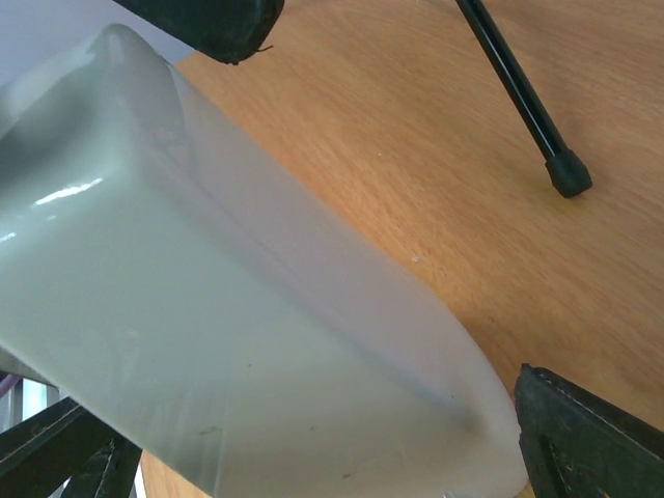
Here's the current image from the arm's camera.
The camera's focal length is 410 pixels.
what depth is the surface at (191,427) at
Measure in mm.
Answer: I'd estimate 63 millimetres.
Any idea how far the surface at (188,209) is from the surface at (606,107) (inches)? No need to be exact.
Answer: 12 inches
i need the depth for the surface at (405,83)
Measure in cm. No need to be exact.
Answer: 35 centimetres or so.
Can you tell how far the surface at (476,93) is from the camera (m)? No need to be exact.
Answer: It's roughly 0.31 metres from the lens.
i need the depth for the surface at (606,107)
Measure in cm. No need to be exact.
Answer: Roughly 26 centimetres from the viewpoint.
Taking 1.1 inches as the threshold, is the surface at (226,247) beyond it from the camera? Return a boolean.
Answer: true
